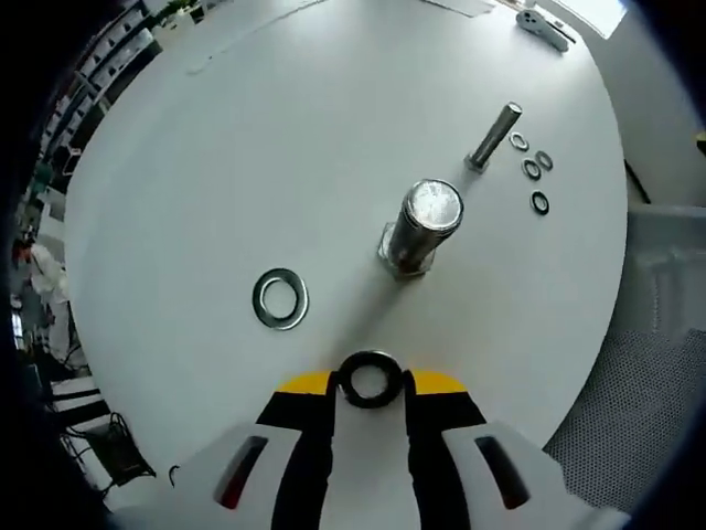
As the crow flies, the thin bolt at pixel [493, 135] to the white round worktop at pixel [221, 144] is 0.204 meters.
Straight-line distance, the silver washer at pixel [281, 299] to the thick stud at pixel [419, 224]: 0.097 meters.
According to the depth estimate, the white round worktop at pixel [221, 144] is 0.150 meters from the camera.
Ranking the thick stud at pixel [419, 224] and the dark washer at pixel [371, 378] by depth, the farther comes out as the dark washer.
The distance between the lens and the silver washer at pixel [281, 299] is 0.132 meters.
